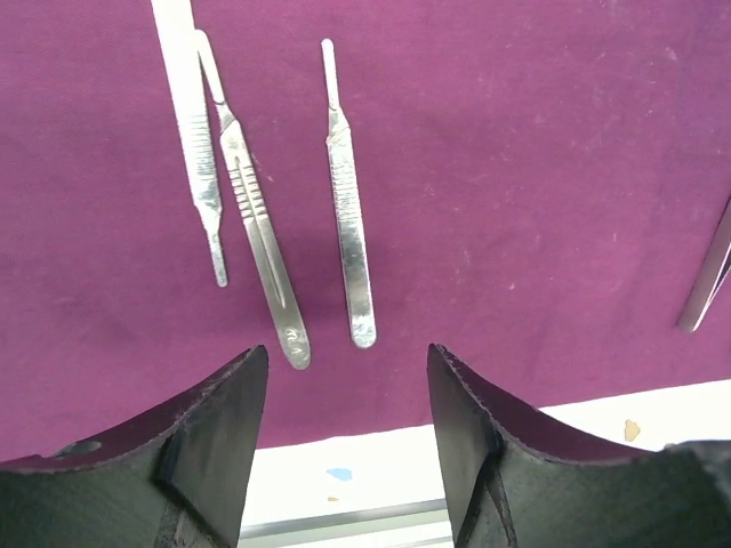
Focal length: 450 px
| finger-to-cloth at (x=514, y=171) gap | 4.0 inches. |
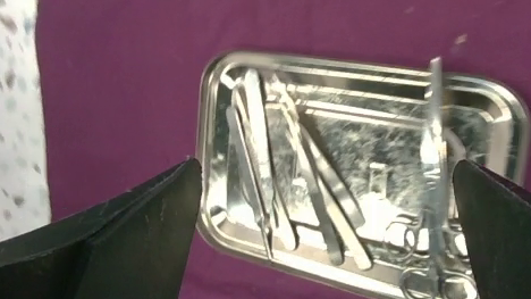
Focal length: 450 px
| finger-to-tray at (x=357, y=72) gap | 6.9 inches. |
